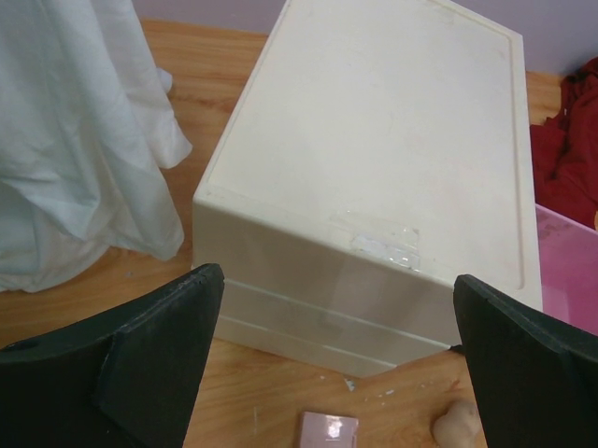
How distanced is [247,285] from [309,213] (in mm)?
79

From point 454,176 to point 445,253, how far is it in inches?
1.95

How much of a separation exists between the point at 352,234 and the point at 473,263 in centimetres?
6.2

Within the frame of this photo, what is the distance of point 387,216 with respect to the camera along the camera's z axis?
0.190 m

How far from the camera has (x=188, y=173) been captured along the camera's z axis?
450 mm

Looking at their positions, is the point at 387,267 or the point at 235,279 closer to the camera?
the point at 387,267

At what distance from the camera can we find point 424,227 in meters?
0.191

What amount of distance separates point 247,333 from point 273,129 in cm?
19.6

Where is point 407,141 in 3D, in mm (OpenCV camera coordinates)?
(60, -45, 216)

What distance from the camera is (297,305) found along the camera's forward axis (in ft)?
0.820

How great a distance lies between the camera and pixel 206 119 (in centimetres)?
48.8

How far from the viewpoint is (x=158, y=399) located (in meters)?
0.102

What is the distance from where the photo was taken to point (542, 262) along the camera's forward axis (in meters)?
0.266

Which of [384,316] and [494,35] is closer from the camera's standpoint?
[384,316]

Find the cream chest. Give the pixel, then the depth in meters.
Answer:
[375, 150], 0.207 meters

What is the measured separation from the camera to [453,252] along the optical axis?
0.188m

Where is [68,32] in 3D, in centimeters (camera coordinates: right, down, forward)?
(-7.5, -6.3, 13.9)

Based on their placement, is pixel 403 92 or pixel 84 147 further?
pixel 403 92
